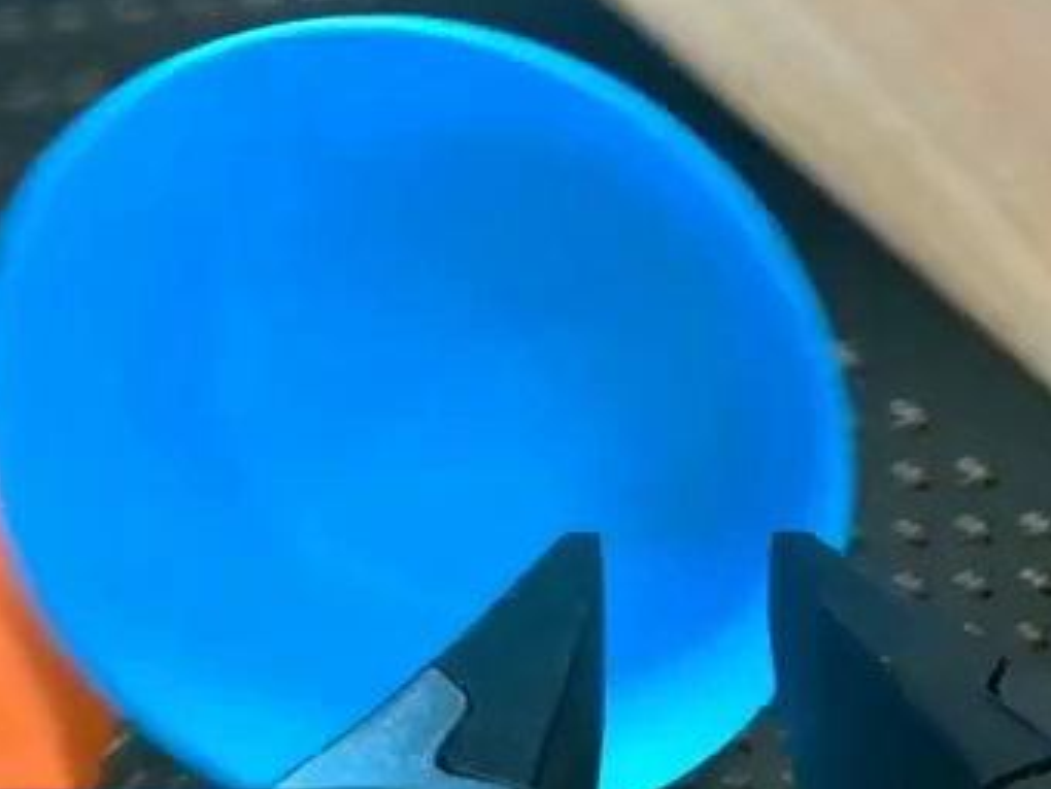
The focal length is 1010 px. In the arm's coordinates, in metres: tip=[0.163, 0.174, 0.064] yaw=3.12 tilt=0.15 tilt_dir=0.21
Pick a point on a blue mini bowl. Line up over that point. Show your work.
Blue mini bowl: at (403, 406)
Going straight down, the gripper lands at: (731, 430)
Error right in the image: about -0.056 m
Error up in the image: about -0.006 m (as if seen from straight overhead; perspective puts the point's pixel above the landing spot)
Image right, in the arm's axes = (cos(yaw), sin(yaw)) = (cos(3.12), sin(3.12)) = (-1.000, 0.022)
Image up, in the arm's axes = (-sin(yaw), cos(yaw)) = (-0.022, -1.000)
Move = error right * image right + error up * image up = -0.056 * (-1.000, 0.022) + (-0.006) * (-0.022, -1.000) = (0.056, 0.005) m
Goal = tip + move = (0.163, 0.174) + (0.056, 0.005) = (0.219, 0.179) m
Length of the move = sqrt(0.056^2 + 0.005^2) = 0.056 m
Already lined up (within 0.02 m)? 0.056 >= 0.02, so no
